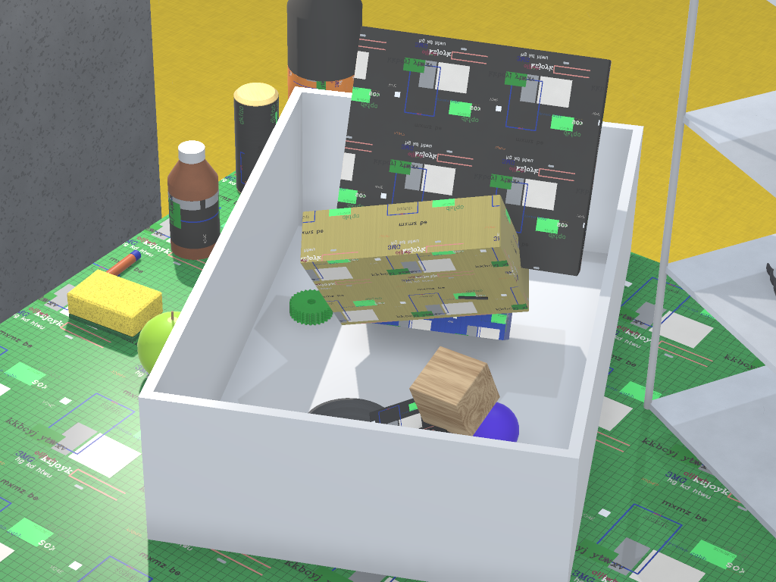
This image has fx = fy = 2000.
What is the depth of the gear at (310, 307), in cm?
214.6
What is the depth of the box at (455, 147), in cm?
206.4
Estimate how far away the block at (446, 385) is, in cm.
194.9
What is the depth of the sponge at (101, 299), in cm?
221.4
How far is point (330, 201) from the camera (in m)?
2.353
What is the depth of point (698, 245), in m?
3.842
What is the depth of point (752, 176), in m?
1.801
